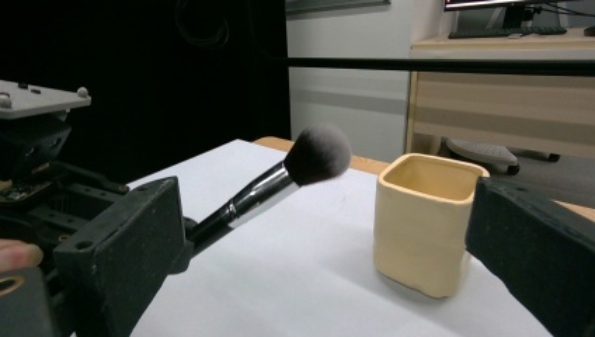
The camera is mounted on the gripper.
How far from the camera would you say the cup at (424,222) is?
The camera is 253 mm from the cup at (424,222).
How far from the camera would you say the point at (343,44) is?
The camera is 1538 mm from the point at (343,44).
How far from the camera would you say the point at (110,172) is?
The camera is 1301 mm from the point at (110,172).
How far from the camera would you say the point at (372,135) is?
The camera is 1681 mm from the point at (372,135).
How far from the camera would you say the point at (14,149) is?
The camera is 163 mm from the point at (14,149).
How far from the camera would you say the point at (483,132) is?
The camera is 1357 mm from the point at (483,132).
